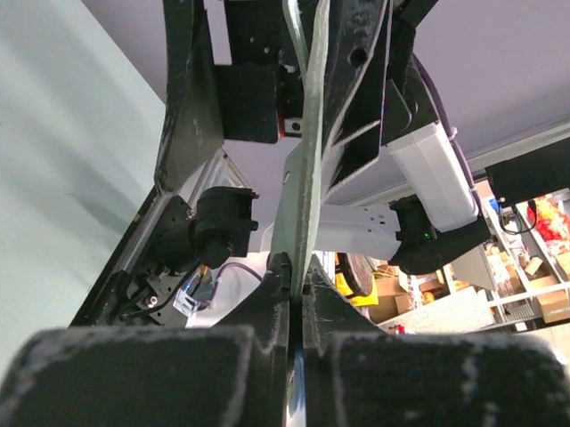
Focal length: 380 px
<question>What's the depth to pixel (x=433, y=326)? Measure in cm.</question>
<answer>382 centimetres from the camera.</answer>
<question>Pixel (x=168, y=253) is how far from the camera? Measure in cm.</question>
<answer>It's about 51 centimetres away.</answer>
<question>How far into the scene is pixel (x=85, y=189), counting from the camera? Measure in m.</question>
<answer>That's 0.47 metres.</answer>
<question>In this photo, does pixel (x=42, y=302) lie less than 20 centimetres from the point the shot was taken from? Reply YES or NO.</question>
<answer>NO</answer>
